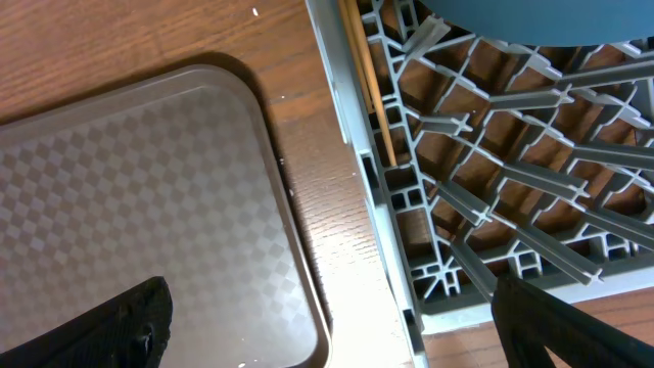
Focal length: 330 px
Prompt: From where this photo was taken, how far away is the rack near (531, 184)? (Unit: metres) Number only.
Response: 0.234

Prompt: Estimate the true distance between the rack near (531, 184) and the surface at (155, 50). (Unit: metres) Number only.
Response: 0.312

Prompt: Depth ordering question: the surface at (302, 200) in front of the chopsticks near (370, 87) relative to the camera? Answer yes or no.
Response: No.

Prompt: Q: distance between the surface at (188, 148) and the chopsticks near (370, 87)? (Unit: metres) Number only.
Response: 0.163

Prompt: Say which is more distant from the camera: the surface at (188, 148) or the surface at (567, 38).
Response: surface at (188, 148)

